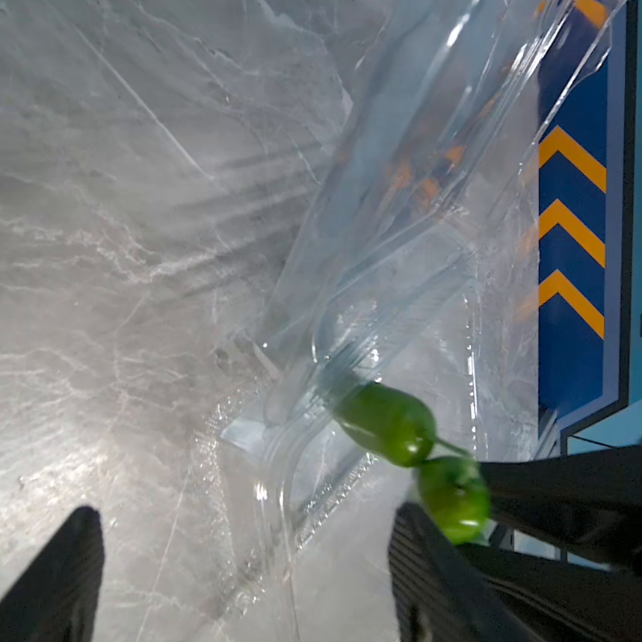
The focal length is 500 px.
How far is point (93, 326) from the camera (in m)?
0.162
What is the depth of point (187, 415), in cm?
19.2
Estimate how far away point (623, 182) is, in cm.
56.3
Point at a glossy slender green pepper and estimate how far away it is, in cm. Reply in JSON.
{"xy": [389, 421], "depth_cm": 18.9}
